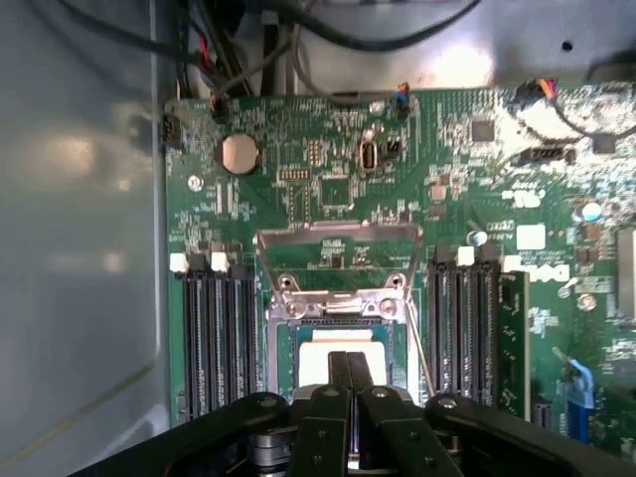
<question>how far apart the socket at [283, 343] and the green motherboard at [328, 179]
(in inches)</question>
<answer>From the socket at [283, 343] to the green motherboard at [328, 179] it is 3.4 in.</answer>
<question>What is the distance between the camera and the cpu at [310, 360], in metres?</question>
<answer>The camera sees the cpu at [310, 360] at a depth of 0.195 m.</answer>
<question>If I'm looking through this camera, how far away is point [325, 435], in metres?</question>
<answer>Point [325, 435] lies at roughly 0.084 m from the camera.</answer>
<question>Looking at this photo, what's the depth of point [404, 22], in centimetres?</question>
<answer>Point [404, 22] sits 21.1 cm from the camera.</answer>
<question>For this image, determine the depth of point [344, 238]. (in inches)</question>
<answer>Looking through the camera, point [344, 238] is about 7.9 in away.</answer>
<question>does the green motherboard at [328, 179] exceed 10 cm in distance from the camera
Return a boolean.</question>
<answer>True</answer>
